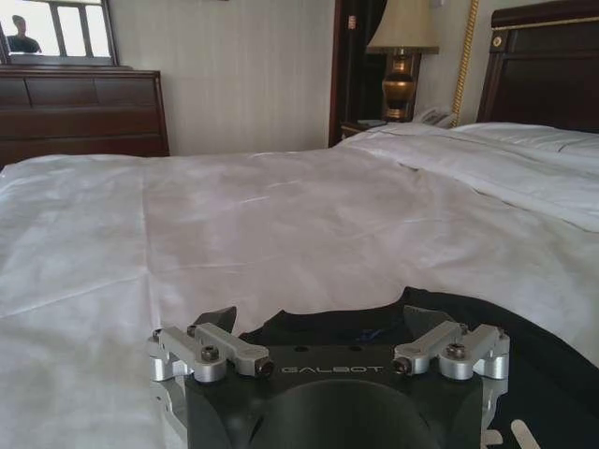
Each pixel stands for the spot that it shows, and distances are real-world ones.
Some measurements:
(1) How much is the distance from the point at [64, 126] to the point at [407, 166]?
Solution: about 219.7 centimetres
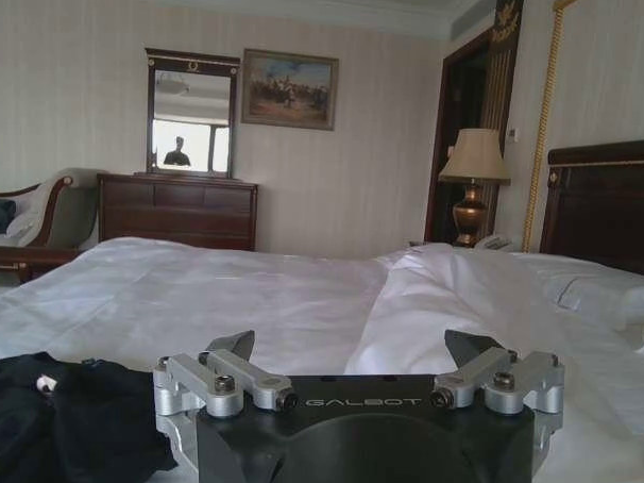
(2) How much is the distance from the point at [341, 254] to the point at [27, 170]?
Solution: about 273.5 centimetres
